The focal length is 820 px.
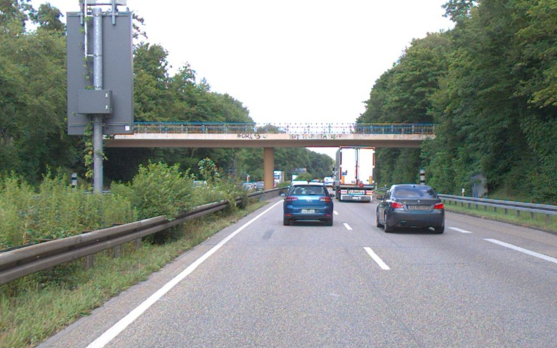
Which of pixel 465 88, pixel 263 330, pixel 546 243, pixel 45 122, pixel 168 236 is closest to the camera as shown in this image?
pixel 263 330

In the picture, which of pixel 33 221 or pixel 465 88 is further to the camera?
pixel 465 88

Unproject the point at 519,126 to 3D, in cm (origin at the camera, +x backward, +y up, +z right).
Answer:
(-4094, 229, 1224)

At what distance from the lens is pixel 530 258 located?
17.1 metres

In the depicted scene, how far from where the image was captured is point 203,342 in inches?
307

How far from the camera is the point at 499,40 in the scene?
40487 mm

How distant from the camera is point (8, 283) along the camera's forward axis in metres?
8.34

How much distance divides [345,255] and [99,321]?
29.4ft

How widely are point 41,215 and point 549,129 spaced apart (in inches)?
1229

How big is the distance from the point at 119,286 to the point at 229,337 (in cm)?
361

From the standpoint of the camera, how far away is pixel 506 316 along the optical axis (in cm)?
932

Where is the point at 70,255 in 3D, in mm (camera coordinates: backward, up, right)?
(-10578, -1001, -2664)

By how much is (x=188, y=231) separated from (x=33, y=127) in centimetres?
3802

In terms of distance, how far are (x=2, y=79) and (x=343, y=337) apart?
39.2 meters

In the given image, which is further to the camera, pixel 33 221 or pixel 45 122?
pixel 45 122

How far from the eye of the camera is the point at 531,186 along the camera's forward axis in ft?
138

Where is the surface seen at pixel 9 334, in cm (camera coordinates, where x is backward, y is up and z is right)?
(-764, -142, -248)

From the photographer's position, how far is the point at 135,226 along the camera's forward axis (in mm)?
14460

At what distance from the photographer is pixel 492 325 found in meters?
8.80

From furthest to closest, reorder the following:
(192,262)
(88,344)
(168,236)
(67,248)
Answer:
1. (168,236)
2. (192,262)
3. (67,248)
4. (88,344)

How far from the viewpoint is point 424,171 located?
251 ft

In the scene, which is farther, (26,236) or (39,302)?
(26,236)

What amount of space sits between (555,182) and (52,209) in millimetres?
29081
